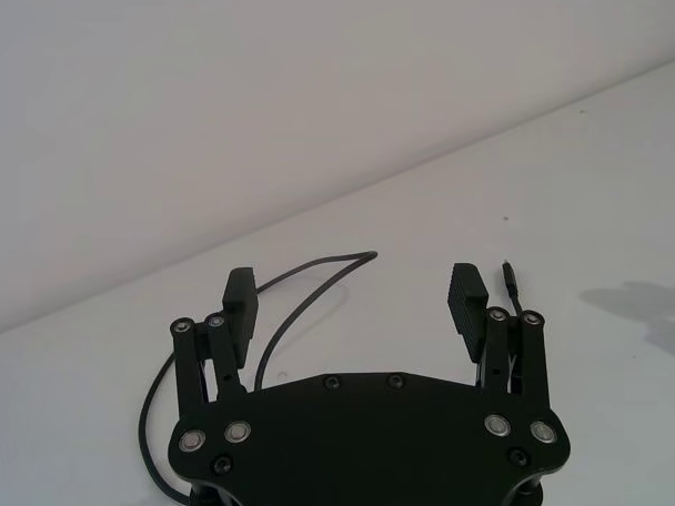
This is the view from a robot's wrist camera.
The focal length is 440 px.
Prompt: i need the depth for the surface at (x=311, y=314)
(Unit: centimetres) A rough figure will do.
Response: 36 cm

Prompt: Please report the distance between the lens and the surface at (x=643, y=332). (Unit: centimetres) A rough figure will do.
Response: 31 cm

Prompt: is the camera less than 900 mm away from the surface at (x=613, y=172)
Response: yes

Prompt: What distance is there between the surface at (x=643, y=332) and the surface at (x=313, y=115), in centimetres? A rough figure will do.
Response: 35 cm

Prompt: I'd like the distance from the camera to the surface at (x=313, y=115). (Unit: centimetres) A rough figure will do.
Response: 46 cm

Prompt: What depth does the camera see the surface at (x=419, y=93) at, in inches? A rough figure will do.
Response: 20 in

